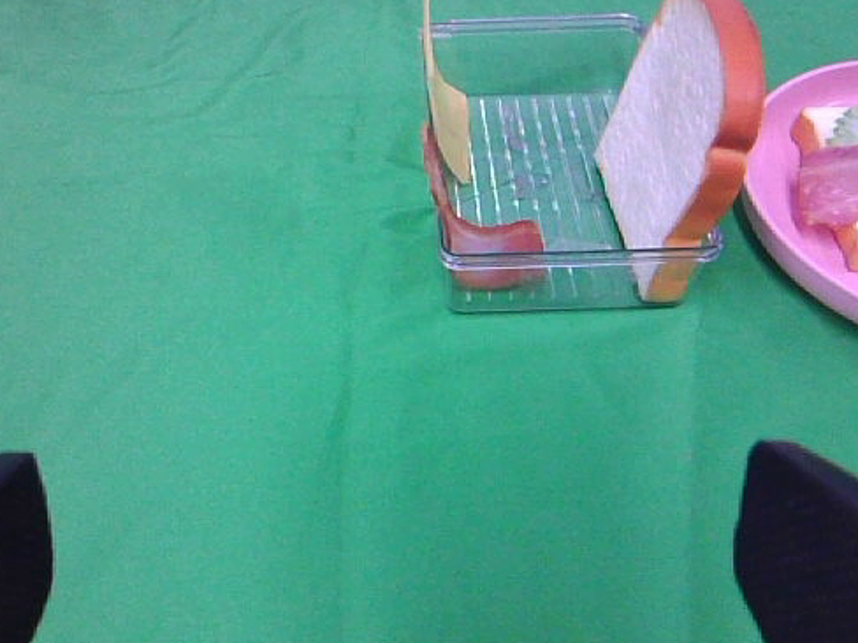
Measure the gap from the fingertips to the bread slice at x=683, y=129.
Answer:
about 32.5 centimetres
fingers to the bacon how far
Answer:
about 41.9 centimetres
